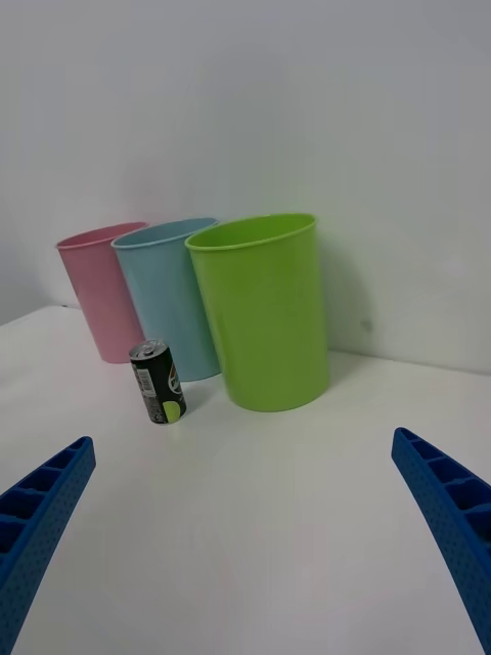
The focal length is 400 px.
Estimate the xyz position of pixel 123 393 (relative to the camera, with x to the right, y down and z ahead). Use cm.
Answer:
(-18.6, 9.9, 63.3)

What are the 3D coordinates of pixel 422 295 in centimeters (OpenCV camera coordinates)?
(23.3, -4.5, 51.3)

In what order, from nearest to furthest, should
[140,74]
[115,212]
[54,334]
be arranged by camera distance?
[140,74], [115,212], [54,334]

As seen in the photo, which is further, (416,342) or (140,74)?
(140,74)

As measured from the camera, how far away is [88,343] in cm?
85.2

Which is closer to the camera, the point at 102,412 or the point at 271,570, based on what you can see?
the point at 271,570

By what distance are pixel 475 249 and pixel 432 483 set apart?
1.405ft

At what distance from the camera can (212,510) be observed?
393mm

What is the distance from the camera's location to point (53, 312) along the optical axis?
111.0 cm

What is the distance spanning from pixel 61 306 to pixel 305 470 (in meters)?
0.948

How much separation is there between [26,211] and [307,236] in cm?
85.9

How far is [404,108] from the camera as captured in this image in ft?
1.422

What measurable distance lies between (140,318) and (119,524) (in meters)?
0.307

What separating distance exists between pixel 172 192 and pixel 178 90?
0.157 meters

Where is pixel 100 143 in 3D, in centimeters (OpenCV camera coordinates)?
(-25.9, -34.5, 73.6)

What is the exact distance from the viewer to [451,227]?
0.460 meters

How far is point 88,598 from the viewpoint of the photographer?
33.2 cm

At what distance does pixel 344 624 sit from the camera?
0.279 m

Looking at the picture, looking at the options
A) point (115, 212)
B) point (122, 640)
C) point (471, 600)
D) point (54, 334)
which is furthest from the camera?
point (54, 334)

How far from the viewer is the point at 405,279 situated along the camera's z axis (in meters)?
0.518

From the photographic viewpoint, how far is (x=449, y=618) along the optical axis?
27.2 centimetres

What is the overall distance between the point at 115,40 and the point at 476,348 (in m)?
0.689

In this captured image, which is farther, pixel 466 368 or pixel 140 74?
pixel 140 74
